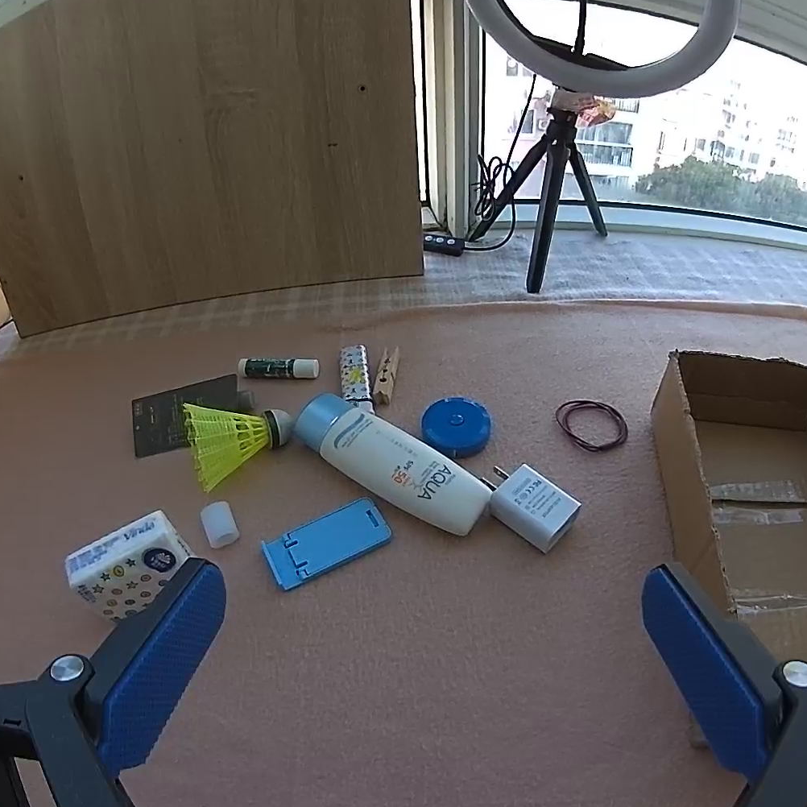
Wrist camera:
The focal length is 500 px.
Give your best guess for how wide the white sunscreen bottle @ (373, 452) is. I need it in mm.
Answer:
44 millimeters
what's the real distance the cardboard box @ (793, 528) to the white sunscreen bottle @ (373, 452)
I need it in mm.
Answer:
304 millimeters
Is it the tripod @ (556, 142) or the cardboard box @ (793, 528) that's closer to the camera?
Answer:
the cardboard box
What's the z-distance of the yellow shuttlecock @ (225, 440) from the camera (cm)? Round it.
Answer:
32 centimeters
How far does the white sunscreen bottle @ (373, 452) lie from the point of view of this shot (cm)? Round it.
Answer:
32 centimeters
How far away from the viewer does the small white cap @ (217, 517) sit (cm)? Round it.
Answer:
30 centimeters
